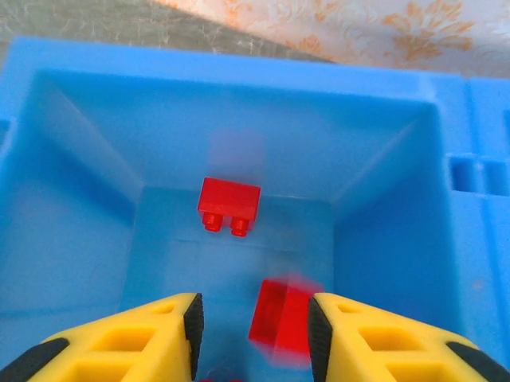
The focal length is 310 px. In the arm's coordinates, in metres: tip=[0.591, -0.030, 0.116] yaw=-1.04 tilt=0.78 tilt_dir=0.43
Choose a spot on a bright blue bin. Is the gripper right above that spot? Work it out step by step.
Bright blue bin: at (383, 222)
Going straight down, the gripper lands at: (242, 303)
Offset right in the picture ≈ 0.059 m
Offset up in the picture ≈ 0.034 m
Picture right, in the arm's axes = (cos(yaw), sin(yaw)) = (cos(-1.04), sin(-1.04)) = (0.506, -0.862)
Picture up, in the arm's axes = (-sin(yaw), cos(yaw)) = (0.862, 0.506)
Move = offset right * picture right + offset up * picture up = 0.059 * (0.506, -0.862) + 0.034 * (0.862, 0.506) = (0.059, -0.034) m
Target = tip + move = (0.591, -0.030) + (0.059, -0.034) = (0.650, -0.064) m
Distance to move = sqrt(0.059^2 + (-0.034)^2) = 0.068 m
Lined up (within 0.02 m)? 0.068 >= 0.02, so no
